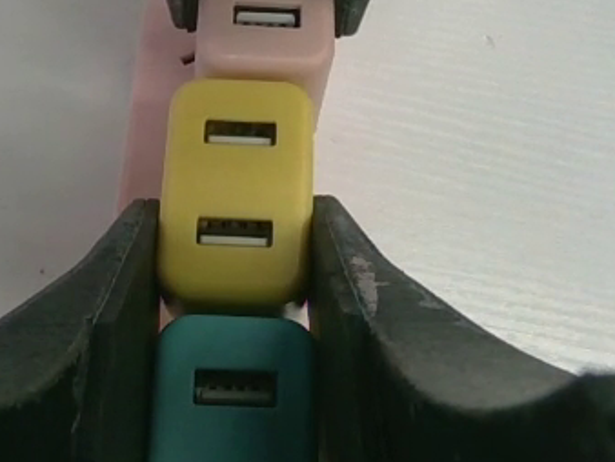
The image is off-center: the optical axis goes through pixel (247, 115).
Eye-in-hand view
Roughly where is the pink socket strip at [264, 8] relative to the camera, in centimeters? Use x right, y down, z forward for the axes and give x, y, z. (0.3, -2.0, 14.5)
